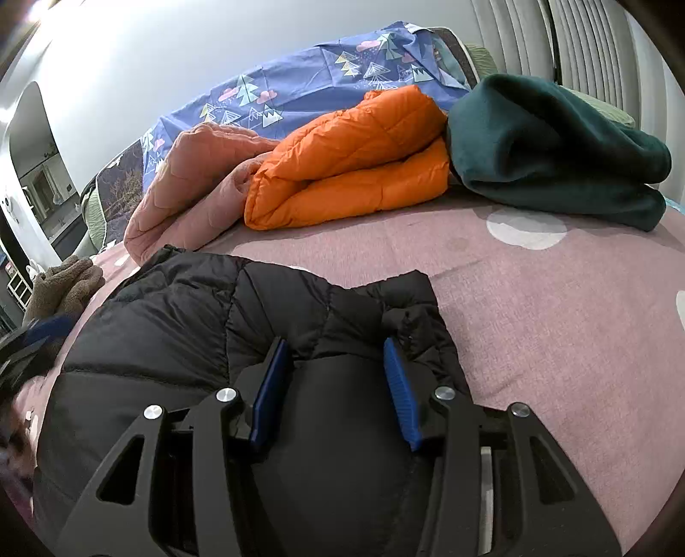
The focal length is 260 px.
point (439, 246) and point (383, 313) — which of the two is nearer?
point (383, 313)

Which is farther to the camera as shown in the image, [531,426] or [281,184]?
[281,184]

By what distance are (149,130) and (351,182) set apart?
1.298m

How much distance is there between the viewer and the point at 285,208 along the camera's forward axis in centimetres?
25.1

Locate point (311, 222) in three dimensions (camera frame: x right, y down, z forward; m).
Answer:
(-0.027, -0.056, 0.253)

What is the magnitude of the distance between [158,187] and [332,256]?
0.840 ft

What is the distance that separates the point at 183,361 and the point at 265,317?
0.050 meters

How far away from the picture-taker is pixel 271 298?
0.404ft

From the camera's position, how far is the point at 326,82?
77.6 cm

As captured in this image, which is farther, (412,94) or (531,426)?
(412,94)

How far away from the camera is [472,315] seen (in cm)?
12.3

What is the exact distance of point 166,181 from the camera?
0.871 feet

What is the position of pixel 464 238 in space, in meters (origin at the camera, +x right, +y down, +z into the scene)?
(0.088, -0.029, 0.169)

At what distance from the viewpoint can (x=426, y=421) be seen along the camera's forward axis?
6.5 cm

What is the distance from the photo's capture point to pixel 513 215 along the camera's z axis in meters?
0.167

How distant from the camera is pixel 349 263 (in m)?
0.190

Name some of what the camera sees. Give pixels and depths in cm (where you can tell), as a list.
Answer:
- bed [535, 299]: 11.1 cm
- black jacket [193, 326]
- brown glove [64, 286]
